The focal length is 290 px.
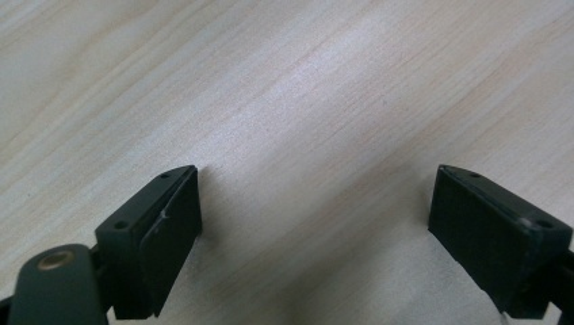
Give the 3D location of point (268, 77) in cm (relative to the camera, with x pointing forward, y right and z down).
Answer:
(10.7, -0.7, -3.1)

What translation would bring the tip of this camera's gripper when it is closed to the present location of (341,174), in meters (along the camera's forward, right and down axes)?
(-0.008, 0.010, -0.003)

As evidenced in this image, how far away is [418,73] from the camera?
4.25 inches

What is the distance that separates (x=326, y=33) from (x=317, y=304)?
0.321 ft

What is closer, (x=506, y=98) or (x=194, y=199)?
(x=194, y=199)

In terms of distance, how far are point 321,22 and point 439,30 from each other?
4.4cm

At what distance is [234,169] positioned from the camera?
105 mm

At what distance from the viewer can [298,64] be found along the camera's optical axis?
107 mm

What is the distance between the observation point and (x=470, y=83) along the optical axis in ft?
0.355

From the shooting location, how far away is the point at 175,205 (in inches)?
2.91

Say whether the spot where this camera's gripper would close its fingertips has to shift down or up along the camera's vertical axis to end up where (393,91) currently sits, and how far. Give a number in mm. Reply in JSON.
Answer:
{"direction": "up", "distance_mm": 34}

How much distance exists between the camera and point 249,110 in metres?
0.106

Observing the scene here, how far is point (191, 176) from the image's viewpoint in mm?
84

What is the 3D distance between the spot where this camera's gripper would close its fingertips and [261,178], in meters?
0.021

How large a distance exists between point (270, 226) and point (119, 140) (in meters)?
0.062

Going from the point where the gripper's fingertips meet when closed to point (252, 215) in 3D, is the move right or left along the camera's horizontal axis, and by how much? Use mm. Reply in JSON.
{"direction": "left", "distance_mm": 22}

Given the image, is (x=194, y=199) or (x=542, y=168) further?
(x=542, y=168)

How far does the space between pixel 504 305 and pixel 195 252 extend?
0.293 feet

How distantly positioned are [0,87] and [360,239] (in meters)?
0.140

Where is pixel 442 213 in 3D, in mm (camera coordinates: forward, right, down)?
(86, 45, 15)

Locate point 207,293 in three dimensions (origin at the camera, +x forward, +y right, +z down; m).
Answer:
(0.103, -0.028, 0.046)

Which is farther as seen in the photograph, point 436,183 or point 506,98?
point 506,98

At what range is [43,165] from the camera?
103 millimetres

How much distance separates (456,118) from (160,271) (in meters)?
0.108

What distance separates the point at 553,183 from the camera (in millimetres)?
107
